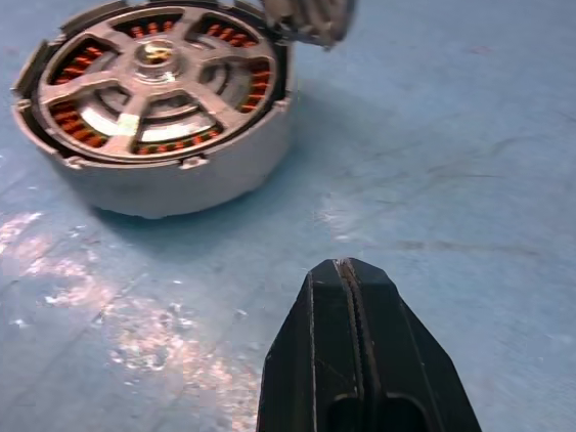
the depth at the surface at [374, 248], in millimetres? 143 millimetres
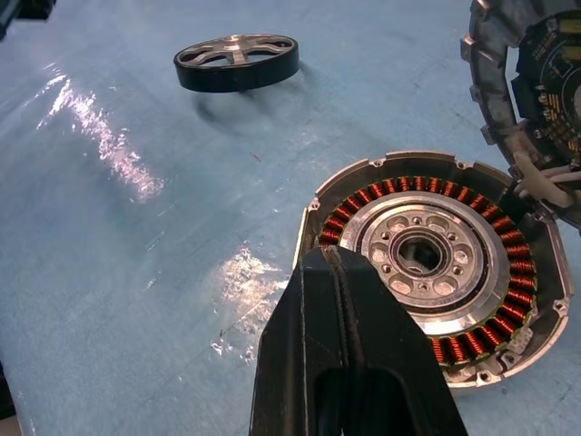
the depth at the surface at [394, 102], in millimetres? 230 millimetres
